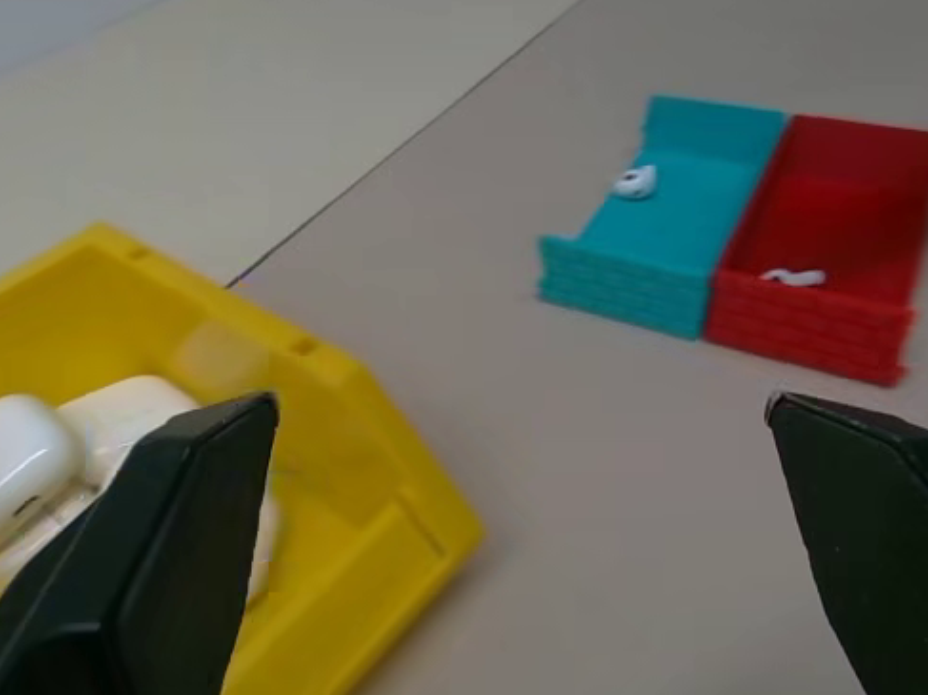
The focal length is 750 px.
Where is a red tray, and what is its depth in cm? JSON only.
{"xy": [843, 202], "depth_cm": 34.1}
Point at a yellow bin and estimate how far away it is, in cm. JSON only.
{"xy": [98, 313], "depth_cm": 26.0}
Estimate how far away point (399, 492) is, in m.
0.20
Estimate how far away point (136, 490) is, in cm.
7.0
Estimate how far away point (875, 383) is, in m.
0.26
